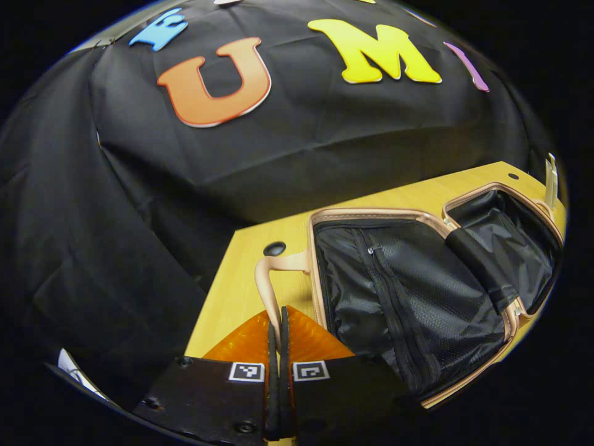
Which one is more distant from the lens: the wooden table at x=244, y=279 or the spot at x=169, y=327? Reply in plain English. That would be the spot at x=169, y=327.
More than 0.8m between the camera and the spot at x=286, y=145? No
Which is at a greater distance from the camera, the spot at x=357, y=213 or the spot at x=333, y=119? Reply in plain English. The spot at x=333, y=119, by depth.
Depth-wise, which is further back, the spot at x=356, y=155 or the spot at x=289, y=314? Reply in plain English. The spot at x=356, y=155, it's more distant.
From where this photo was taken, how far away is the spot at x=162, y=273 in m? Reply in plain English. That's 0.452m.
